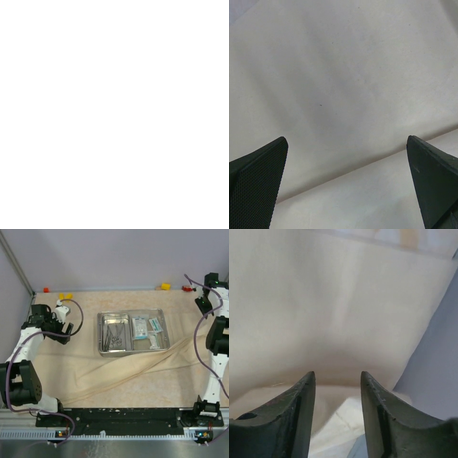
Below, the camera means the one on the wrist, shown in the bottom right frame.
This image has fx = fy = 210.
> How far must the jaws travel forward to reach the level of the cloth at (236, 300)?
46 millimetres
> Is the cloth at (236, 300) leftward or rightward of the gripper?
Left
